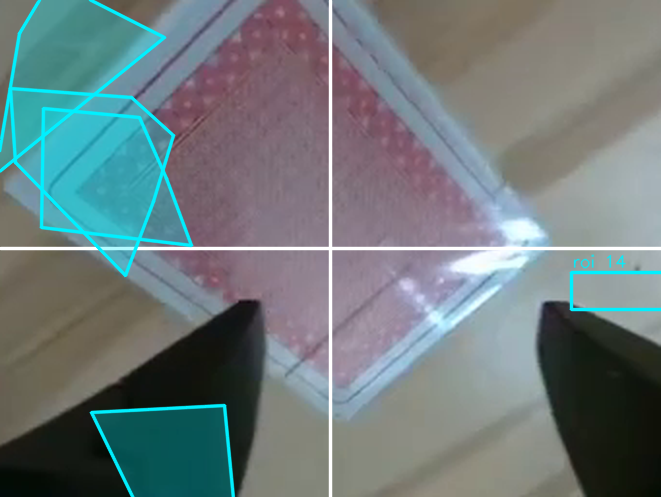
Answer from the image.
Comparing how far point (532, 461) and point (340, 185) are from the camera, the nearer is point (340, 185).
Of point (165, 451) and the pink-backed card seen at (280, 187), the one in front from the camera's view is point (165, 451).
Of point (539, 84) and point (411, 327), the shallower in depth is point (539, 84).
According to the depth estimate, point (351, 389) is eighteen centimetres from the camera.
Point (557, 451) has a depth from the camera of twenty-two centimetres.
